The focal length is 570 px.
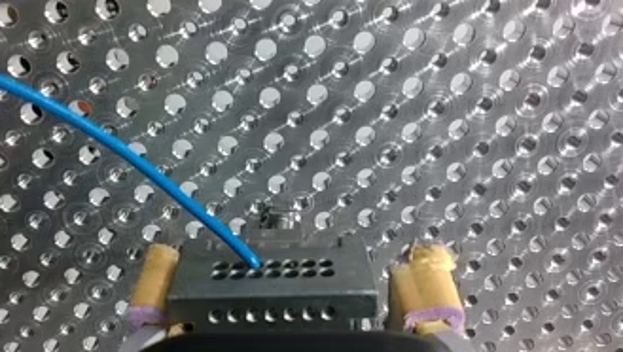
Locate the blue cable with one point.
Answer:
[78, 120]

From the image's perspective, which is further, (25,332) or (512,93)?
(25,332)

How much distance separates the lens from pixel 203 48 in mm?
229

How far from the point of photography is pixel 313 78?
0.24 metres

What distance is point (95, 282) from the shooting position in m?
0.27

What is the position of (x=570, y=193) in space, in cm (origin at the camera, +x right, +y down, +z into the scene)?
(11.7, 0.8, 26.3)

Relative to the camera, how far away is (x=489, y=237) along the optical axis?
0.27 metres

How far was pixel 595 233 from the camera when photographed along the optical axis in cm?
27.2

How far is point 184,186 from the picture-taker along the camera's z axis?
25.1 cm

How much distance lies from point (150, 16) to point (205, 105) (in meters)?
0.04

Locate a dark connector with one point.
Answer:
(275,282)

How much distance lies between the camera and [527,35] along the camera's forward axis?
23.4cm

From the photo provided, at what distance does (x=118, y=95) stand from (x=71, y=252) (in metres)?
0.08

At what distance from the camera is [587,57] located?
0.786ft

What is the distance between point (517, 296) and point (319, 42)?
0.16m

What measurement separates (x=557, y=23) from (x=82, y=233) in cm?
22.2

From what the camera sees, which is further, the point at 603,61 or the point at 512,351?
the point at 512,351

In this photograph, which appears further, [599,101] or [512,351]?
[512,351]

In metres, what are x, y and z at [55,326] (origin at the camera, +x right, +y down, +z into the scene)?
(-0.126, 0.074, 0.276)
